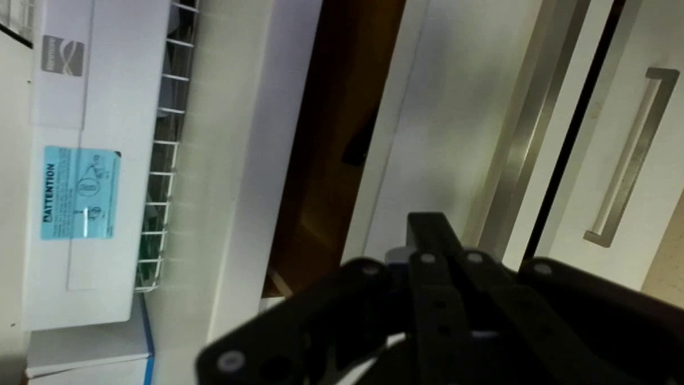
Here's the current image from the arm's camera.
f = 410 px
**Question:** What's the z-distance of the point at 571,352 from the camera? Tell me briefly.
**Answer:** Close to 3.1 inches.

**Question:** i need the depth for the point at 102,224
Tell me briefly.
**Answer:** Roughly 17.2 inches.

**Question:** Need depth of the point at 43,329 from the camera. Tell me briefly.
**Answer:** I'd say 19.2 inches.

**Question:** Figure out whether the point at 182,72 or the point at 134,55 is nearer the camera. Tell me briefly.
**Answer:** The point at 134,55, it seems.

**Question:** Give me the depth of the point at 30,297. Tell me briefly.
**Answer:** Estimated at 16.8 inches.

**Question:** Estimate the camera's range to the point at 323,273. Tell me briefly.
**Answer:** Looks like 17.3 inches.

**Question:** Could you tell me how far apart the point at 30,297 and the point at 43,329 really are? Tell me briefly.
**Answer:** roughly 3.4 inches

